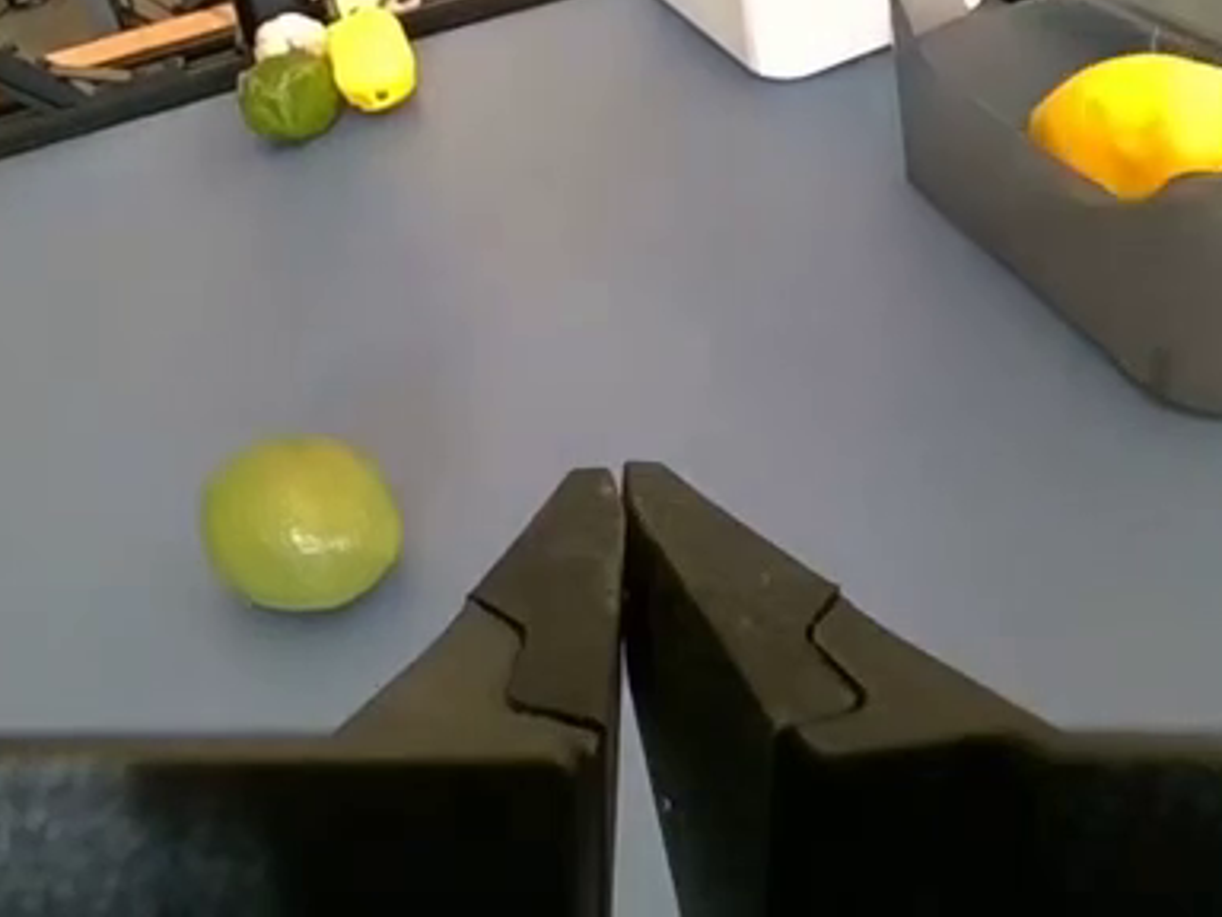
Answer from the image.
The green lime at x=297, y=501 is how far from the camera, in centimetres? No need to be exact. 29 centimetres
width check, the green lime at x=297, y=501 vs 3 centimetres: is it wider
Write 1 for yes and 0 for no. 1
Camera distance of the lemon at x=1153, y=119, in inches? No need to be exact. 13 inches
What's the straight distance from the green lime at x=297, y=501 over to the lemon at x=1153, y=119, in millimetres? 300 millimetres
